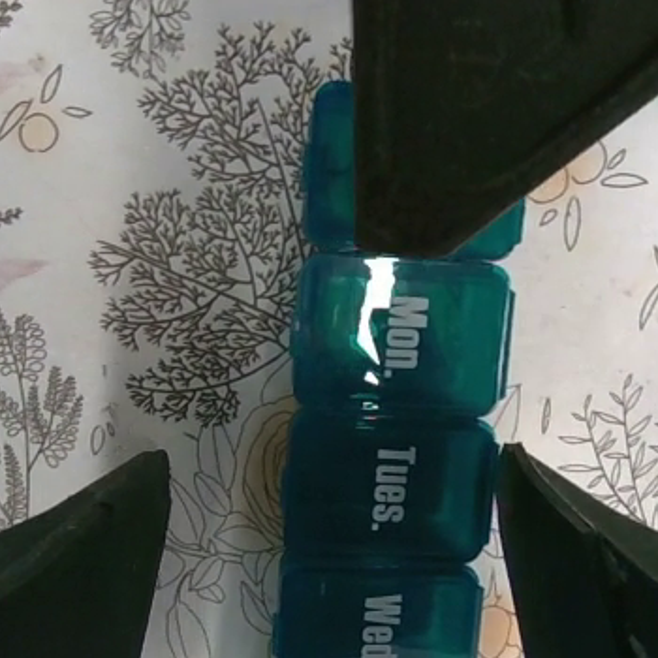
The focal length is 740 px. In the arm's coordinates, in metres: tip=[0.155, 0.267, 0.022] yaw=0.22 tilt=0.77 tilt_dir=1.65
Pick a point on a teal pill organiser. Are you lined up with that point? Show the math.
Teal pill organiser: pixel (399, 487)
Where the gripper would land if lowered straight down: (332, 467)
Gap right in the image ≈ 0.011 m
Gap up in the image ≈ -0.001 m
Image right, in the arm's axes = (cos(yaw), sin(yaw)) = (cos(0.22), sin(0.22)) = (0.976, 0.218)
Image up, in the arm's axes = (-sin(yaw), cos(yaw)) = (-0.218, 0.976)
Move = gap right × image right + gap up × image up = 0.011 × (0.976, 0.218) + (-0.001) × (-0.218, 0.976) = (0.011, 0.001) m
New position = tip + move = (0.155, 0.267) + (0.011, 0.001) = (0.166, 0.268) m
Distance to move = √(0.011² + 0.001²) = 0.011 m
Lined up (within 0.02 m)? 0.011 < 0.02, so yes
